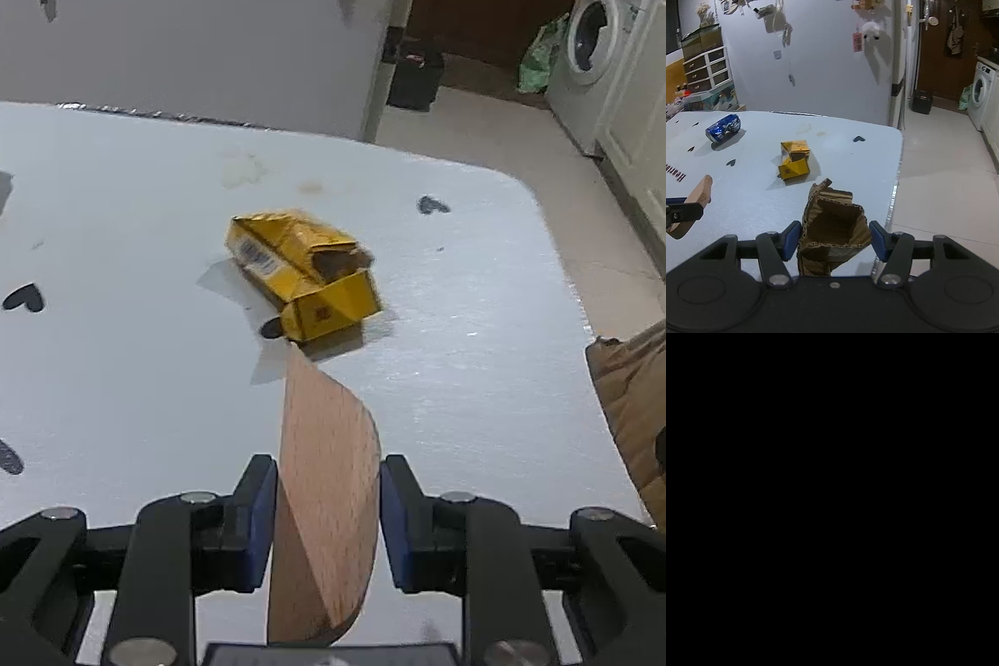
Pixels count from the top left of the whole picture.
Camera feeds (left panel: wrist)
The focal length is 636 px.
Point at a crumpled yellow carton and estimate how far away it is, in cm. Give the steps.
Position in the image: (303, 274)
Endpoints: (264, 294), (349, 235)
Size in the image = sqrt((349 - 264)**2 + (294 - 235)**2) = 103 px
Real size ~ 6.3 cm
Distance from the camera = focal length * real size / size in the image = 636 * 6.3 / 103 = 38.9 cm
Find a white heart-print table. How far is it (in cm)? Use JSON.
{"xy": [77, 384], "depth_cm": 31.6}
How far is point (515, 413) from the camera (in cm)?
35.2
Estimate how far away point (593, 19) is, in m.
2.338
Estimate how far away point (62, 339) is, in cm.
33.7
